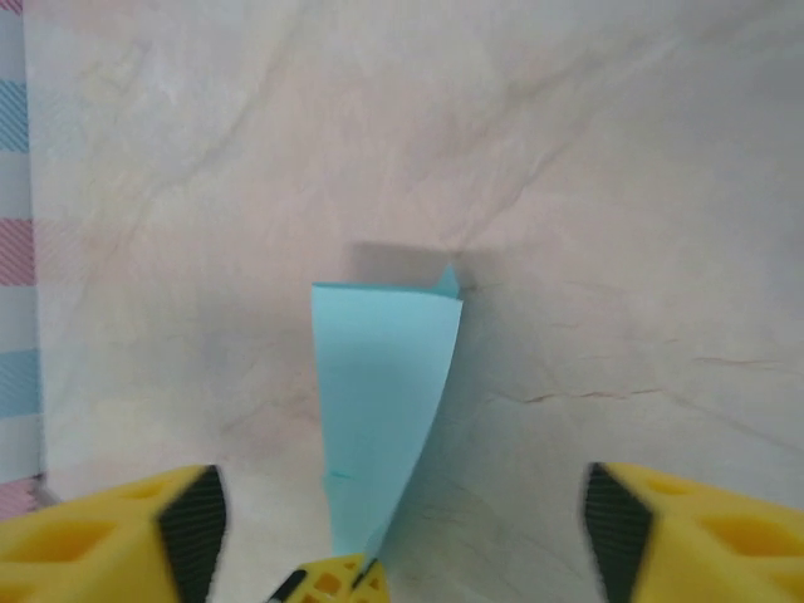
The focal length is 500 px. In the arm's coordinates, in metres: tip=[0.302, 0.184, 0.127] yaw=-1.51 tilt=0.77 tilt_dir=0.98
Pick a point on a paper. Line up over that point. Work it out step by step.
Paper: pixel (383, 338)
Spot straight below the gripper: (597, 388)
Offset right in the image ≈ -0.096 m
Offset up in the image ≈ 0.016 m
Image right, in the arm's axes = (cos(yaw), sin(yaw)) = (cos(-1.51), sin(-1.51)) = (0.061, -0.998)
Image up, in the arm's axes = (-sin(yaw), cos(yaw)) = (0.998, 0.061)
Move = offset right * image right + offset up * image up = -0.096 * (0.061, -0.998) + 0.016 * (0.998, 0.061) = (0.010, 0.097) m
Goal = tip + move = (0.302, 0.184) + (0.010, 0.097) = (0.312, 0.281) m
Length of the move = sqrt(0.010^2 + 0.097^2) = 0.098 m
Lined up before moving (within 0.02 m)? 0.098 >= 0.02, so no
